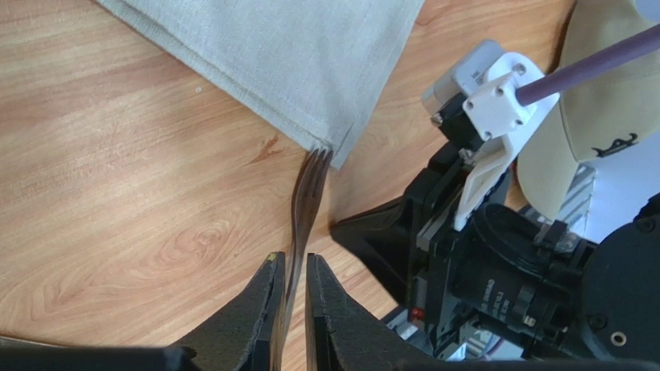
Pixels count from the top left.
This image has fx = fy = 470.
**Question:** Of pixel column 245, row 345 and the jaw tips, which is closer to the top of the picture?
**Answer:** the jaw tips

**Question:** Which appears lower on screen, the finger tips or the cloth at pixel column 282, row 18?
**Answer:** the finger tips

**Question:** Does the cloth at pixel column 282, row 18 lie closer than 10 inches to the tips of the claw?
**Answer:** yep

